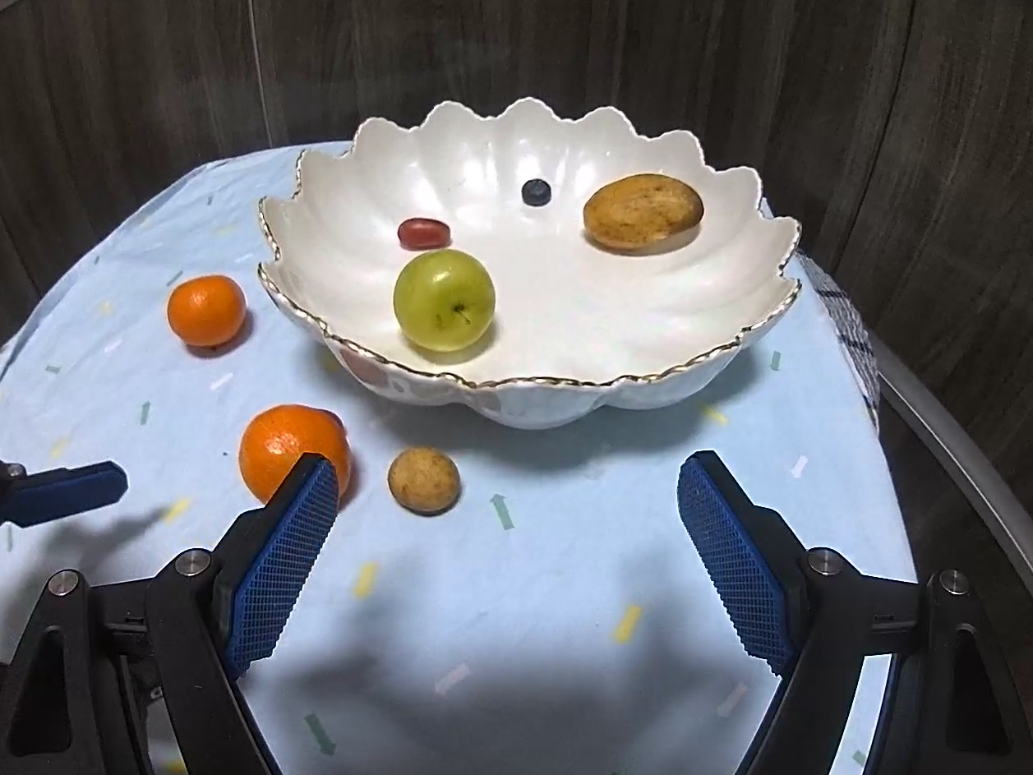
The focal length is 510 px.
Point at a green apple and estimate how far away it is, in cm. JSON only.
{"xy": [442, 288], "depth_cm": 22.4}
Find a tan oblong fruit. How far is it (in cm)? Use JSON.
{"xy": [643, 210], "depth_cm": 29.6}
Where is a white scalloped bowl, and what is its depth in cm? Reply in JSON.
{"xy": [592, 325], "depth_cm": 26.7}
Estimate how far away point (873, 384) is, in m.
0.242
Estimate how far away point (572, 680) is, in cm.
13.7
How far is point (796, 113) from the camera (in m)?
0.362
